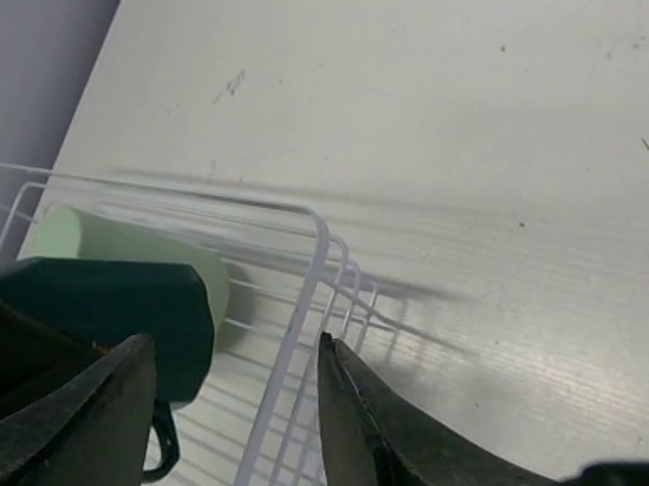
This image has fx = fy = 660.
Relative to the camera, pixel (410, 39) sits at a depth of 50.7 cm.
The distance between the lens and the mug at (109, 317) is 30.8 cm.
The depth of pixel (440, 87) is 47.7 cm.
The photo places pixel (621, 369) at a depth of 35.4 cm.
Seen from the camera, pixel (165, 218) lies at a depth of 59.3 cm.
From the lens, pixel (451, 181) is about 44.6 cm away.
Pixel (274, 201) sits 51.6 cm from the camera.
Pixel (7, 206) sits 73.3 cm from the camera.
